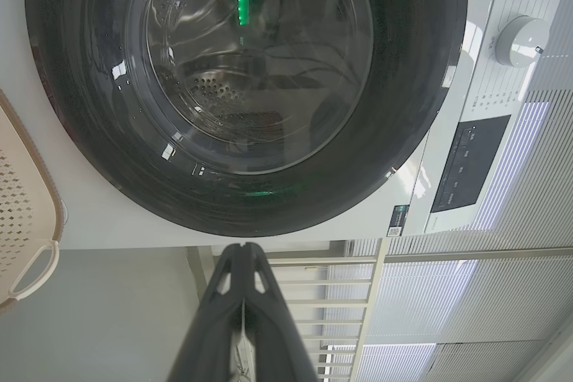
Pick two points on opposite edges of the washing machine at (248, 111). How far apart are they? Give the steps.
Actual size ≈ 64.0 cm
Edge pixels: (55, 111), (517, 111)
Size in the image = 517 - 55 = 462 px
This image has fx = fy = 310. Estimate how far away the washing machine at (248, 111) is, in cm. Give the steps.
Distance from the camera = focal length * actual size / size in the image = 310 * 64.0 / 462 = 42.9 cm
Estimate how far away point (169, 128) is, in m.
0.47
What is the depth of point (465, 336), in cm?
245.6
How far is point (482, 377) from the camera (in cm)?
281.9
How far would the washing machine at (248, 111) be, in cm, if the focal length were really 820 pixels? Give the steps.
Distance from the camera = focal length * actual size / size in the image = 820 * 64.0 / 462 = 113.6 cm
